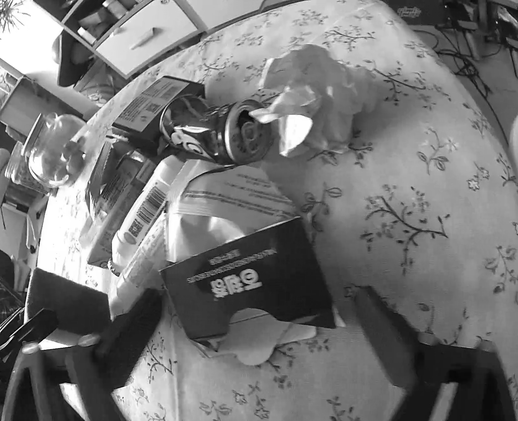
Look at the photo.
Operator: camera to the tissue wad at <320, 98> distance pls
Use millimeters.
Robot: Approx. 133mm
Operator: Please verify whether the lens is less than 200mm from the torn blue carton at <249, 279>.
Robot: Yes
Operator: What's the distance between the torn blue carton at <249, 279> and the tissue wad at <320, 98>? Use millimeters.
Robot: Approx. 129mm
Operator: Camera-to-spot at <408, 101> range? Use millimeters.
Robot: Approx. 157mm
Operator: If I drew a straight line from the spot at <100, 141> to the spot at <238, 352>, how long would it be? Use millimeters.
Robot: Approx. 445mm
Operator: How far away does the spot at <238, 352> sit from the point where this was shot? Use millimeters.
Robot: Approx. 156mm
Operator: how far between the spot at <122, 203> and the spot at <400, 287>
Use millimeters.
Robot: Approx. 253mm
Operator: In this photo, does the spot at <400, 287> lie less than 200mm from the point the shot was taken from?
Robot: Yes
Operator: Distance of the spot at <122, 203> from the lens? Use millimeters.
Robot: Approx. 189mm
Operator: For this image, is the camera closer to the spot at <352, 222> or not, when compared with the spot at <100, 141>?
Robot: Yes
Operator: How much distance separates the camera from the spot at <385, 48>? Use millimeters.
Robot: Approx. 179mm
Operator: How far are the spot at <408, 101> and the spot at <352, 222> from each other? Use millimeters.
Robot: Approx. 141mm
